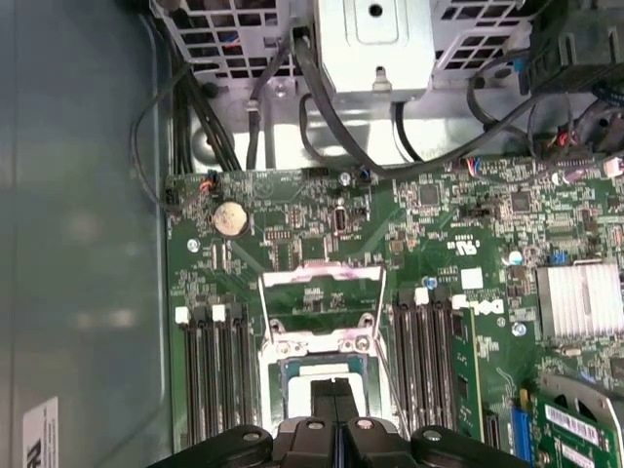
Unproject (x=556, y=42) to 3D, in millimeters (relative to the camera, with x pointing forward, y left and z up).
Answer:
(175, -112, 89)

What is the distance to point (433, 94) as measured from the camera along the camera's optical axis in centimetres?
26.1

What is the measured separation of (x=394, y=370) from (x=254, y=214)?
0.412 ft

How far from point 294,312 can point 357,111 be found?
138mm

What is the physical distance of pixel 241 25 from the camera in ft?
0.646

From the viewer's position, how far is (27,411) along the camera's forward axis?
0.113 m

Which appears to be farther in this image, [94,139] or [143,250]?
[143,250]

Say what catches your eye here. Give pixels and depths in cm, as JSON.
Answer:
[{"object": "finned heat sink", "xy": [580, 297], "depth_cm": 22.9}, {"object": "cpu cover", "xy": [323, 272], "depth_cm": 23.4}]

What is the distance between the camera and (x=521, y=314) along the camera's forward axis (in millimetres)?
236

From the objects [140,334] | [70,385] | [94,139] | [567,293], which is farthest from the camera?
[567,293]

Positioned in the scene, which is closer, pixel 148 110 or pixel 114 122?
pixel 114 122

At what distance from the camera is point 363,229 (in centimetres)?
23.8

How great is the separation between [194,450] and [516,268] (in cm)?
21.2

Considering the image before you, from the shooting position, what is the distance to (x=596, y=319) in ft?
0.746

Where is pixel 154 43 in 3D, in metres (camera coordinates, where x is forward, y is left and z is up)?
(0.235, 0.095, 0.119)

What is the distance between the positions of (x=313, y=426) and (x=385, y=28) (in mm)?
155

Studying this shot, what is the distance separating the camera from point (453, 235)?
0.239 metres

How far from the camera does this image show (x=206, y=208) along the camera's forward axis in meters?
0.237
